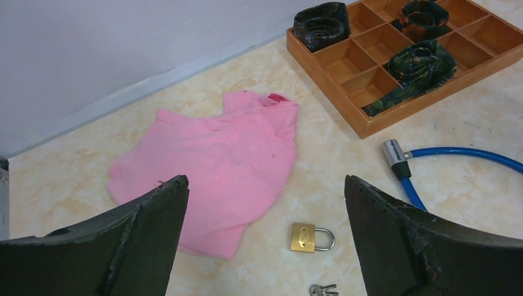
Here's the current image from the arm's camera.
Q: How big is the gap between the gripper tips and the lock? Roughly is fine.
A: 24 cm
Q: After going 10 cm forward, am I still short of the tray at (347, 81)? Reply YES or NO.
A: YES
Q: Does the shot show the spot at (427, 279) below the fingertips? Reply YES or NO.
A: YES
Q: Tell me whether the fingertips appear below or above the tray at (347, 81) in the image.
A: Below
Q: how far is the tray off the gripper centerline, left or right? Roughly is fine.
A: Right by 14 cm
